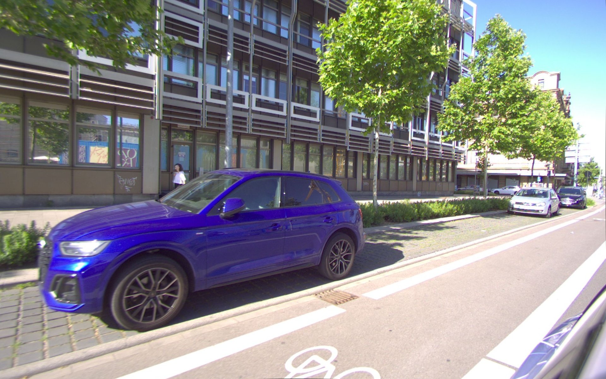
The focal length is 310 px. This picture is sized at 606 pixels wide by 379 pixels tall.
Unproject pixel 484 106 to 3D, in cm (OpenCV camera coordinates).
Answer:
(1139, -468, 1921)

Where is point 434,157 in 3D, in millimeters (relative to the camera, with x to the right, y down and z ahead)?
(12972, -2663, 30064)

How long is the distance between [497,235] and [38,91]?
14.3m

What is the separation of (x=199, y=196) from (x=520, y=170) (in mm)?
61554

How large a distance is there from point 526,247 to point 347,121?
579 inches

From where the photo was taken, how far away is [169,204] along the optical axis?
384cm

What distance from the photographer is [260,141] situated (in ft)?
61.1

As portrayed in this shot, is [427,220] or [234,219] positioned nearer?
[234,219]

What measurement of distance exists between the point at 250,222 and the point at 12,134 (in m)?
10.6

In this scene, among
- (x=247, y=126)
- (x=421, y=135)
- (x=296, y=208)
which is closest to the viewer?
(x=296, y=208)

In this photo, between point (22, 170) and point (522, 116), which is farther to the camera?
point (522, 116)

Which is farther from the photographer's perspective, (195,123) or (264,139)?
(264,139)

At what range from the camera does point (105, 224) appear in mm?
3180

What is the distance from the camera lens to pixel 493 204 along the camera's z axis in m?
17.2

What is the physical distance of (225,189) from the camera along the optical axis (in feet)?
12.7

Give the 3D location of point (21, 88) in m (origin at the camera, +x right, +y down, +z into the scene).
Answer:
(-8.01, -2.71, 9.06)

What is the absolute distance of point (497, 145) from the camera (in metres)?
17.4

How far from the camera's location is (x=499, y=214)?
48.8 feet

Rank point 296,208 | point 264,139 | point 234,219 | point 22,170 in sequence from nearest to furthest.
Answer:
point 234,219 < point 296,208 < point 22,170 < point 264,139

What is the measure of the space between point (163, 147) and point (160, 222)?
13.0 meters

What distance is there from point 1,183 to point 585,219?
23.1 meters

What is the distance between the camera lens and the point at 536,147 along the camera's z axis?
24.2 meters

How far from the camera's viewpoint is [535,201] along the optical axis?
15498 millimetres
